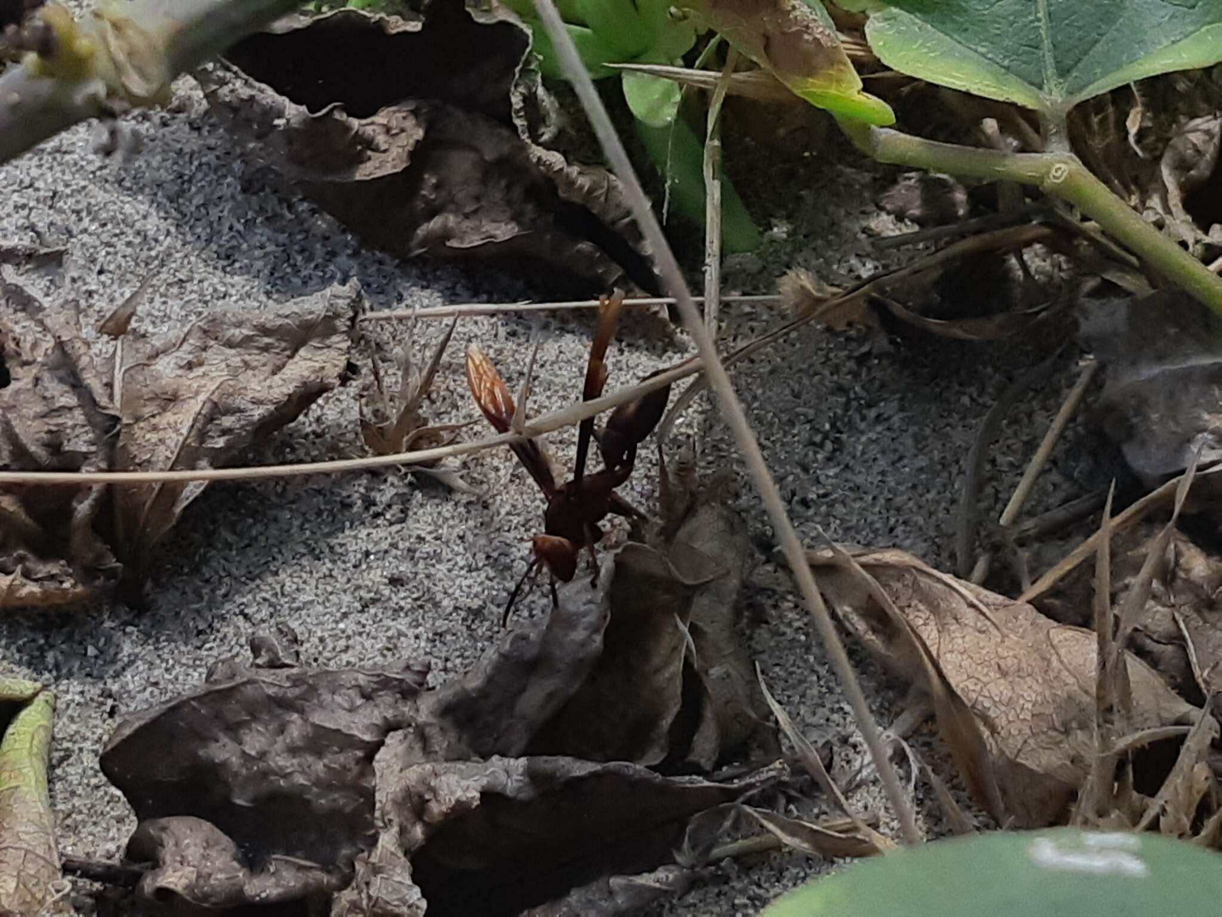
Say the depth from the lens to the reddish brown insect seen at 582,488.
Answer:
14.5 centimetres
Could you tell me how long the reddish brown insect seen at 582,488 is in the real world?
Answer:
2.4 centimetres
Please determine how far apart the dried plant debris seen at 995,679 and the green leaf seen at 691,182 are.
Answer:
5.6 centimetres
